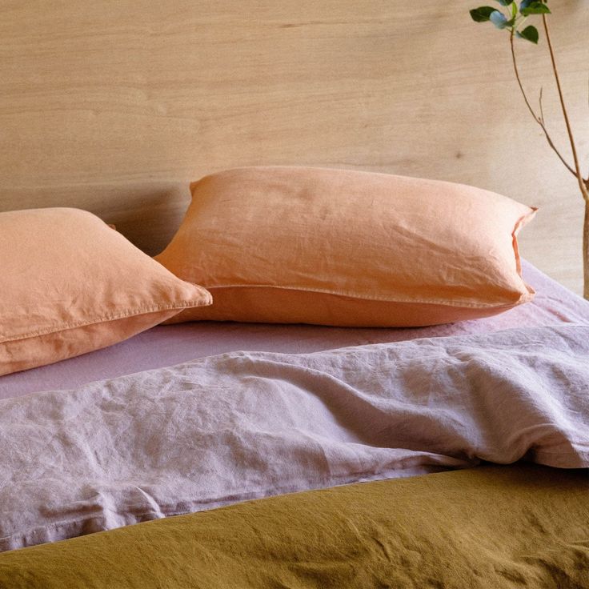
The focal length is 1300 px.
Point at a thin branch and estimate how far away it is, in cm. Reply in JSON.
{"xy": [566, 114], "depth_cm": 275.0}
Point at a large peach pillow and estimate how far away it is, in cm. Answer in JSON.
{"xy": [348, 247], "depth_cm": 228.6}
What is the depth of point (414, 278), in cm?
226.0
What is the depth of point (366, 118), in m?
2.764
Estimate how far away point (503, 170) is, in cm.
291.2
